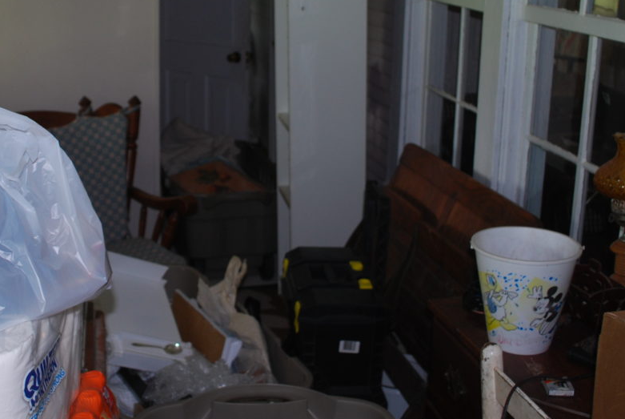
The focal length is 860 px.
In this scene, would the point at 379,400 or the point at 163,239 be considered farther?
the point at 163,239

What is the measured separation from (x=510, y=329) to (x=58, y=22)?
116 inches

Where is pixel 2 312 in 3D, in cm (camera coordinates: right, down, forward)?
(-43, 14, 116)

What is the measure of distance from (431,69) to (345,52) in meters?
0.33

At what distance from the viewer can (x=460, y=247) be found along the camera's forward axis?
245cm

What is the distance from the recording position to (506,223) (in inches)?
89.7

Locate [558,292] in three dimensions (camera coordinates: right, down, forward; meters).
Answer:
(0.46, 0.15, 1.70)

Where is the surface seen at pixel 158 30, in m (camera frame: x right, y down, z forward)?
(-0.76, -0.89, 4.16)

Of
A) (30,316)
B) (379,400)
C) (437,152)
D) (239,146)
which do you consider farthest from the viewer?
(239,146)

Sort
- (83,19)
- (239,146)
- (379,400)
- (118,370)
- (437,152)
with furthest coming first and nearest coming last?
(239,146) → (83,19) → (437,152) → (379,400) → (118,370)

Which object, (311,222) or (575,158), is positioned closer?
(575,158)

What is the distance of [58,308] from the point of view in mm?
1219

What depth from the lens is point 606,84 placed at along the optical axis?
6.99 ft

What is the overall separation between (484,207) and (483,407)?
993 millimetres

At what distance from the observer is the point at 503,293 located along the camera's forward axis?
67.3 inches

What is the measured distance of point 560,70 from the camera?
236cm

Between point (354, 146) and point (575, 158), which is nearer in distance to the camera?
point (575, 158)

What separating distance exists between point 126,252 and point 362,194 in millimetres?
968

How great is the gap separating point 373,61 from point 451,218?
148cm

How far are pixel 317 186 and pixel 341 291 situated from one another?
89 cm

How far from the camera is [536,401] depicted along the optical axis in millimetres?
1531

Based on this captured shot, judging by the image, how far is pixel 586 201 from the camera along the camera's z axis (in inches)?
87.8

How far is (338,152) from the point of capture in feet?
11.2
